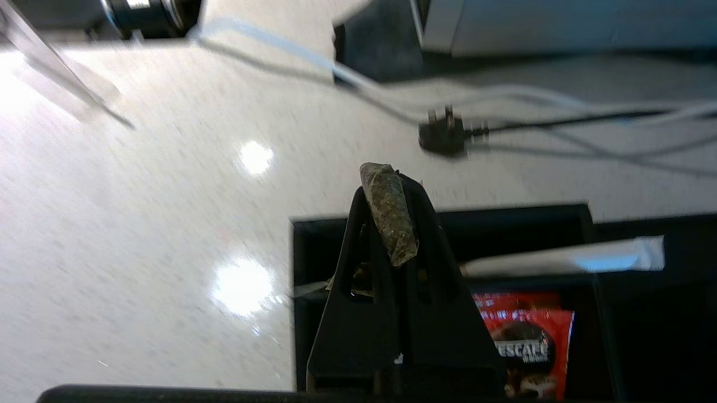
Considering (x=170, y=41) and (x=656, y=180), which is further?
(x=170, y=41)

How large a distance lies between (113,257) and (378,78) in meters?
0.264

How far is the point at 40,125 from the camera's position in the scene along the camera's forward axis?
317mm

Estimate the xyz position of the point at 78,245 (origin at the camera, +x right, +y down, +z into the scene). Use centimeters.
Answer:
(-21.2, 3.1, 27.1)

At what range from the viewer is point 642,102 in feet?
1.103

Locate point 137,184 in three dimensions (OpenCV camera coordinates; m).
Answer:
(-0.181, -0.016, 0.293)

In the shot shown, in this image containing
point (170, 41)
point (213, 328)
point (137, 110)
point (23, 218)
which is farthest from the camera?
point (170, 41)

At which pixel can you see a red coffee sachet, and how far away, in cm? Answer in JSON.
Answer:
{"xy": [524, 347], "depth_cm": 20.7}

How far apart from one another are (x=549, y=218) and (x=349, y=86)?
0.218 m

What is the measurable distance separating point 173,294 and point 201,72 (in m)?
0.213

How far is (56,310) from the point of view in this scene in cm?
25.1

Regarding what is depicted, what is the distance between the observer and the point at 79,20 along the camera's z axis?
1.178 feet

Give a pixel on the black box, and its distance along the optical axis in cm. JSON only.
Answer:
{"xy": [504, 235], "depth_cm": 20.8}

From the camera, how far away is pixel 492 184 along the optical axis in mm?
300

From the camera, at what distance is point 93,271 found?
0.861 ft

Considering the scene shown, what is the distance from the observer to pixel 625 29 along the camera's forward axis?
12.26 inches

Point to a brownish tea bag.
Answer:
(389, 215)

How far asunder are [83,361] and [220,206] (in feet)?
0.441

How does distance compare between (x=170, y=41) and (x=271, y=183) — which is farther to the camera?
(x=170, y=41)

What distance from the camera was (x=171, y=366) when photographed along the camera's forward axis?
0.780 ft
